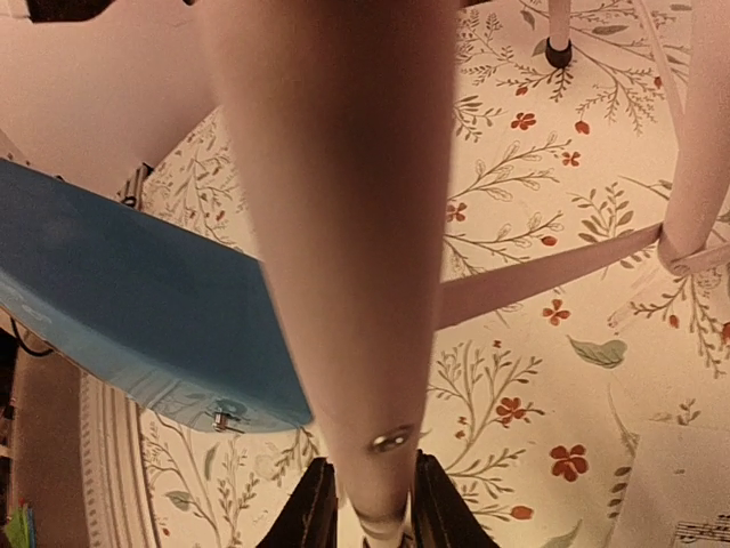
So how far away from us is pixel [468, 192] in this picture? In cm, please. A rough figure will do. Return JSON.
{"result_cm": 22}
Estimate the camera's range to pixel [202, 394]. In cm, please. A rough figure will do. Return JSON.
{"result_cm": 16}
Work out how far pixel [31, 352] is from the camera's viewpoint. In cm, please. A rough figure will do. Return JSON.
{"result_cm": 54}
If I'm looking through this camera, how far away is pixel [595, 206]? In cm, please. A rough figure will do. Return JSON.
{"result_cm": 18}
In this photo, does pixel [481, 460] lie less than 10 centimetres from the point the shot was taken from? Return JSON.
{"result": false}
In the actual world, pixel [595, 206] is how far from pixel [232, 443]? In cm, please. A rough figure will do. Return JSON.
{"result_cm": 26}
